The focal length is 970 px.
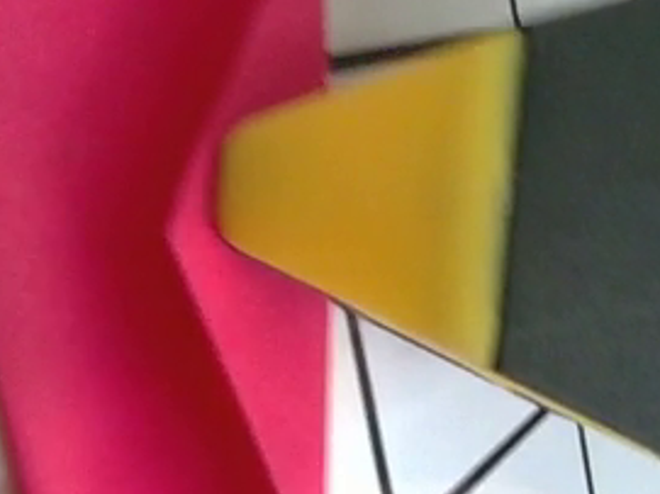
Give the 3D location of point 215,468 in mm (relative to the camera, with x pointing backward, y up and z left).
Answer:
(-135, -31, 16)

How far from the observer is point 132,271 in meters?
0.138

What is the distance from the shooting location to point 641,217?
10.2 centimetres

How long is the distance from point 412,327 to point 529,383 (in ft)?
0.044

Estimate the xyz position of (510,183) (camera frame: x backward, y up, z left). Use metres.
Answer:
(-0.102, 0.007, -0.019)

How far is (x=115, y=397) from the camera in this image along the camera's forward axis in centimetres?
13.4

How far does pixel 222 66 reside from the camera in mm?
149

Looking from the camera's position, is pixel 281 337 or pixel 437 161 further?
pixel 281 337

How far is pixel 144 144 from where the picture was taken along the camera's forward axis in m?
0.142

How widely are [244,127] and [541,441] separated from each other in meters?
0.170

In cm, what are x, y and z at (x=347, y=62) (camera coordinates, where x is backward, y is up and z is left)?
(-19.6, 3.7, -0.3)

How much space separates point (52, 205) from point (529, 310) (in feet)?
0.220

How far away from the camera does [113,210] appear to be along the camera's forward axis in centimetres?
13.7

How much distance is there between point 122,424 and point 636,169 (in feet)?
0.251

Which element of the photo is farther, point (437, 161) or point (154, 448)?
point (154, 448)

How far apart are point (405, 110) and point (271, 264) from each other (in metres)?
0.025

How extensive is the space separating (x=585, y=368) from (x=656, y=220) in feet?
0.056

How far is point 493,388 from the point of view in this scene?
0.781ft

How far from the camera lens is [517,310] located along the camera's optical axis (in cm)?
10.1

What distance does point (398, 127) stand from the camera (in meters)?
0.106
